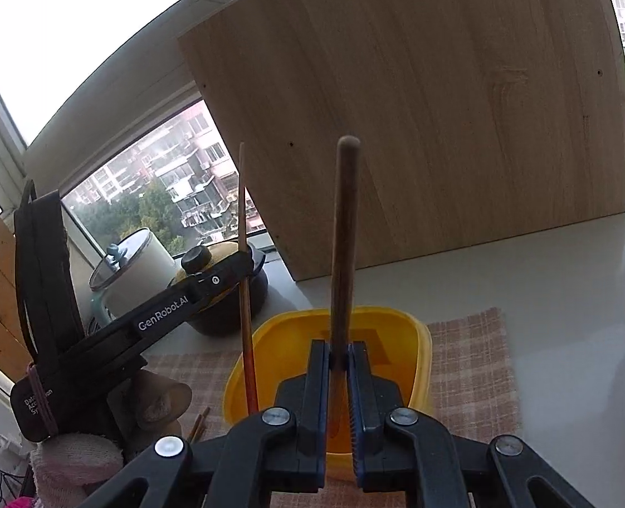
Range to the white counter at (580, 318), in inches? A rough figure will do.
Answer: 11in
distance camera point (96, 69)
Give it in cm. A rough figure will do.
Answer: 44cm
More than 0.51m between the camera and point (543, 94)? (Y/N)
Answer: N
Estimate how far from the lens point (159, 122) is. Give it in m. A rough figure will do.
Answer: 0.52m
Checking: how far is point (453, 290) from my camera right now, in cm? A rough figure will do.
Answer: 40cm
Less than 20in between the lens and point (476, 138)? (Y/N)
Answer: Y
